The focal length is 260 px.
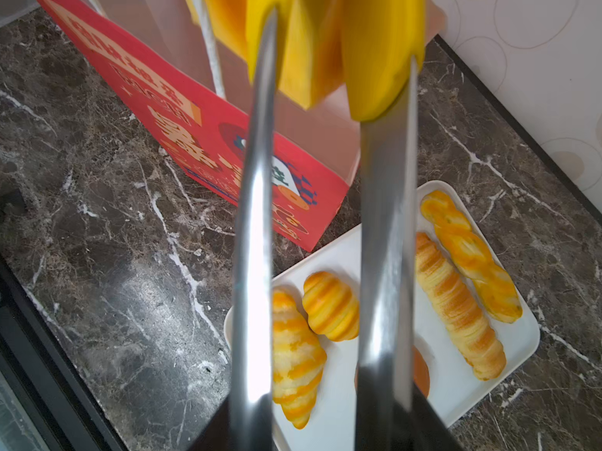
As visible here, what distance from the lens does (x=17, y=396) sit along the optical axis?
34.0 centimetres

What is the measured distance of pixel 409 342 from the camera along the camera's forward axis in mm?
62

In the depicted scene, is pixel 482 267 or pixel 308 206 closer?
pixel 308 206

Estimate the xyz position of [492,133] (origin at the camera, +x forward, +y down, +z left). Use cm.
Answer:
(40.8, -14.6, -32.3)

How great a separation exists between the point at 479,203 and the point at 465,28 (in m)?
0.292

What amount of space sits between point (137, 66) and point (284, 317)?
263 mm

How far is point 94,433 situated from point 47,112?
406 millimetres

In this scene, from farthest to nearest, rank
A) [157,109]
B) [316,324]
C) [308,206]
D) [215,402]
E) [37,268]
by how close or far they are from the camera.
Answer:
[37,268] > [215,402] > [316,324] > [157,109] > [308,206]

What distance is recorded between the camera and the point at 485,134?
1.338 feet

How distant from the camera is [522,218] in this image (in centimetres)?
38.4

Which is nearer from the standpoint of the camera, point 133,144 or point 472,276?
point 472,276

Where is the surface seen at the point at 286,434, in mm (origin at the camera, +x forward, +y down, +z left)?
(333, 247, 17)

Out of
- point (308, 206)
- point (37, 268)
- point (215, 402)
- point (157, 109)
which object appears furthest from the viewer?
point (37, 268)

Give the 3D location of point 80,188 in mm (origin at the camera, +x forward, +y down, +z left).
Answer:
(385, -48, 302)

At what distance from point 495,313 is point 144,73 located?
45.2 centimetres

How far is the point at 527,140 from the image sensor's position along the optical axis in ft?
1.353

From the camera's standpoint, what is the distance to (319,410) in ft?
1.107

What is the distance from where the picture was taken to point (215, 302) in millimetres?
361

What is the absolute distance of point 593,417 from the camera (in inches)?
13.22

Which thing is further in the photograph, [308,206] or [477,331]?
[477,331]

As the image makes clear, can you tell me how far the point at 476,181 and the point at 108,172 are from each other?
1.812 feet

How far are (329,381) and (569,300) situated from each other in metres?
0.384

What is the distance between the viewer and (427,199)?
0.367 m
